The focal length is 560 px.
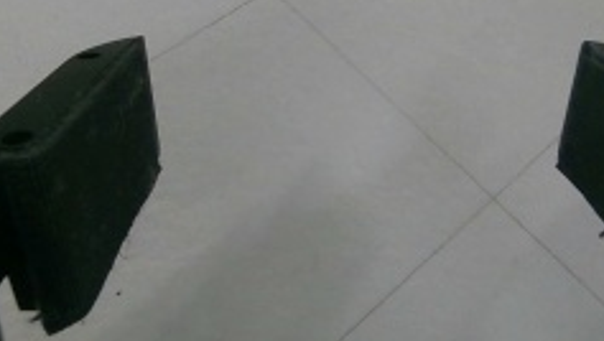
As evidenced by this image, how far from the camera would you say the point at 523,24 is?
6.45 inches

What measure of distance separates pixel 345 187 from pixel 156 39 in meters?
0.072

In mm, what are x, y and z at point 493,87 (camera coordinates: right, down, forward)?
(55, -24, 155)

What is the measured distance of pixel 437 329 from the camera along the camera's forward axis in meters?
0.128

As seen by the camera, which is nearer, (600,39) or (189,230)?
(189,230)

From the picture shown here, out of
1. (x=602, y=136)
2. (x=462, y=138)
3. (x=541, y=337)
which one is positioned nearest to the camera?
(x=602, y=136)

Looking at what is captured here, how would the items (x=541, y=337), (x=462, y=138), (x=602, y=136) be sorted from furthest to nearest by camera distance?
(x=462, y=138) > (x=541, y=337) > (x=602, y=136)

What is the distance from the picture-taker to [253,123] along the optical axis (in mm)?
150

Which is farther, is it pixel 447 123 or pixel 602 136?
pixel 447 123

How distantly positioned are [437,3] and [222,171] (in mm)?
84

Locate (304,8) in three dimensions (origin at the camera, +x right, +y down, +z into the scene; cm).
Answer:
(0.1, -5.0, 16.7)

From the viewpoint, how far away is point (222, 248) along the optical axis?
0.136 metres

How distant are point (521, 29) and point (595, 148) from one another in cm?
8.2

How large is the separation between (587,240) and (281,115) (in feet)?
0.276

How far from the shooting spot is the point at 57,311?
8.0 cm

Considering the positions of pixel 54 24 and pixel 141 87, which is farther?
pixel 54 24

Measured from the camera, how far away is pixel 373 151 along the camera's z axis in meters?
0.147

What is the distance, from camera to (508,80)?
156 mm

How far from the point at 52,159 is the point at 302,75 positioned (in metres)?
0.094

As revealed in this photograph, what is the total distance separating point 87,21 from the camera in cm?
16.5

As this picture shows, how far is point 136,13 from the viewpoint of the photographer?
0.546 feet

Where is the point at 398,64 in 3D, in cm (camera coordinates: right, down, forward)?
(2.8, -3.1, 15.8)

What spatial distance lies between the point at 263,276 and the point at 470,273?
4.9 centimetres
